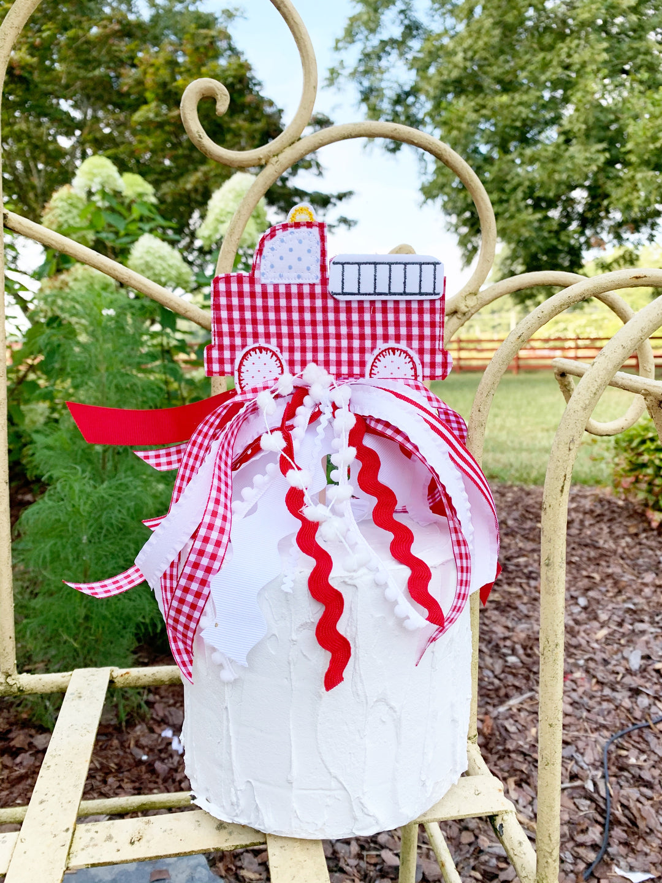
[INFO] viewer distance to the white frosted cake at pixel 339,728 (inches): 21.0
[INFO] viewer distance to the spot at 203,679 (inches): 21.6
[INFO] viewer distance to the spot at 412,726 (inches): 21.6
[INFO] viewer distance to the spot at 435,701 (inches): 22.0
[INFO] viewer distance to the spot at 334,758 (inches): 21.1
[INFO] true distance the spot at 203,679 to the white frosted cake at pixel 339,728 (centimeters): 7.7
